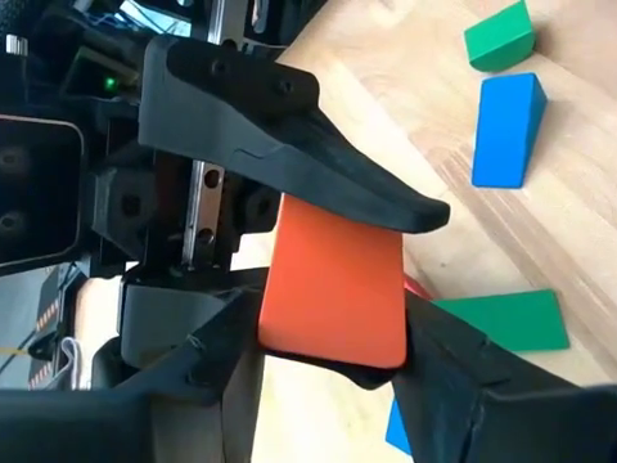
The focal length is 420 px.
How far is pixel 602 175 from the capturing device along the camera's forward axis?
0.221 meters

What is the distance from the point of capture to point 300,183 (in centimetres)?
9.4

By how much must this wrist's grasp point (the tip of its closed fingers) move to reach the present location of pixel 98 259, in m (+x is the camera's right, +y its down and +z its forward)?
(-0.076, -0.011, 0.027)

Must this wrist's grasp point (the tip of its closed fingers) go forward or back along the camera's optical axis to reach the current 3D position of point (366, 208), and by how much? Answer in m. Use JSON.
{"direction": "back", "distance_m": 0.020}

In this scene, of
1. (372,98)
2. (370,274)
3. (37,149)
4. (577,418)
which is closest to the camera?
(577,418)

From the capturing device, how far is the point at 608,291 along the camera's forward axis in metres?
0.201

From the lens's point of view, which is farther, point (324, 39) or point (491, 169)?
point (324, 39)

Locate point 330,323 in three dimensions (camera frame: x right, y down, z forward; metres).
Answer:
(0.005, 0.019, 0.088)

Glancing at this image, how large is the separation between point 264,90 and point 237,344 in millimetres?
80

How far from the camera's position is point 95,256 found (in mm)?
137

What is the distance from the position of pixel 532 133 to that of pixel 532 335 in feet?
0.380

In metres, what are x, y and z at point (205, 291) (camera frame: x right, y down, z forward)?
(-0.032, 0.018, 0.125)

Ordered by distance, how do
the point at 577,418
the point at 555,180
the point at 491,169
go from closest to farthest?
the point at 577,418, the point at 555,180, the point at 491,169

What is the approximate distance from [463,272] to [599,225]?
0.231ft

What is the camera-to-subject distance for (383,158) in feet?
1.067

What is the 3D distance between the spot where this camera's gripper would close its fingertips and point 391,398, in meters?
0.170

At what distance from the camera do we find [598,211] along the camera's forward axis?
0.709ft

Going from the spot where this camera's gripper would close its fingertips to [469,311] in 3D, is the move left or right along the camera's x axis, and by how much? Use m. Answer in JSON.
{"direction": "right", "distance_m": 0.080}

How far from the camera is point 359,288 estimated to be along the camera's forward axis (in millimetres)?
92

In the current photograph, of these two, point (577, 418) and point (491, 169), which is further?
point (491, 169)

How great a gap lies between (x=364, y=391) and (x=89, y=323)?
1.577ft

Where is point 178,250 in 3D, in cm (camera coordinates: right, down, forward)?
(-4.6, 0.7, 14.4)

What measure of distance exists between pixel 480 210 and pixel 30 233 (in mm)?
233

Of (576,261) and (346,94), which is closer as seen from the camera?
(576,261)

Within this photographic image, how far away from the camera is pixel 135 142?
13.5 cm

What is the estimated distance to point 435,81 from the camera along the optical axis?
31.9 cm

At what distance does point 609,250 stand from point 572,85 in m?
0.103
